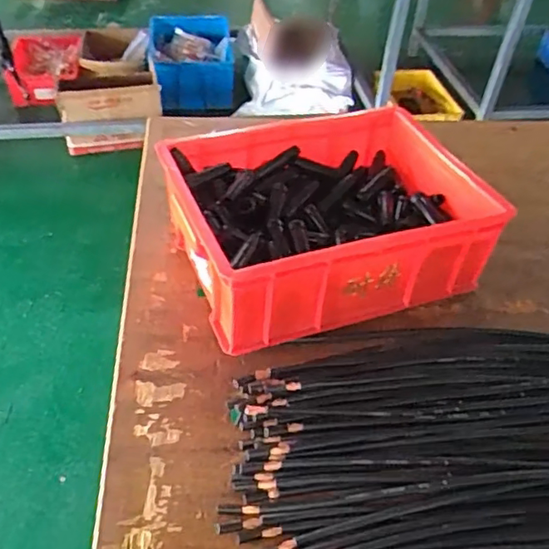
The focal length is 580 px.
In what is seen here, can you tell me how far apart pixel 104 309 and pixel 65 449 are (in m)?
0.439

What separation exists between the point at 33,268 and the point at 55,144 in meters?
0.642

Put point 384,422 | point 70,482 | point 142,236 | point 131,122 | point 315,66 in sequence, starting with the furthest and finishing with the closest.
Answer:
point 315,66 → point 131,122 → point 70,482 → point 142,236 → point 384,422

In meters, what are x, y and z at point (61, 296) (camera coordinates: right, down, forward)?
(-0.652, 0.068, 1.773)

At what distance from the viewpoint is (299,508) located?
59.2 cm

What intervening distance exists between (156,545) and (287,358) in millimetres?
262

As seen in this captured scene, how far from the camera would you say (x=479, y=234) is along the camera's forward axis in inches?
29.45

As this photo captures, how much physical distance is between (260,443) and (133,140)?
5.961 ft

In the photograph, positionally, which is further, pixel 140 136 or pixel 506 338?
pixel 140 136

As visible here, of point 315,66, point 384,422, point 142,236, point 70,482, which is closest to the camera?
point 384,422

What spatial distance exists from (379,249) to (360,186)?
0.686 ft

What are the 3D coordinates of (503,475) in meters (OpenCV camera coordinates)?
(0.247, 0.217, 0.624)

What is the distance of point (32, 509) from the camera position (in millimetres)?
1306

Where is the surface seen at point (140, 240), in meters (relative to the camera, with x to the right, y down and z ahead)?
(-0.201, -0.050, 0.865)

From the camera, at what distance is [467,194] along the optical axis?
779 millimetres

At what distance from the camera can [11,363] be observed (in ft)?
5.323

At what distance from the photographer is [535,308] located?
0.817m

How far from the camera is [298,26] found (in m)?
2.549

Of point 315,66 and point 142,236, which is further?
point 315,66

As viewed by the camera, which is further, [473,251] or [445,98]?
[445,98]

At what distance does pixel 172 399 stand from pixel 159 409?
0.063 feet

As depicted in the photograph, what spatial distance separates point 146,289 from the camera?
0.803 m

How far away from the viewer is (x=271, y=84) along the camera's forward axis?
2.512 meters
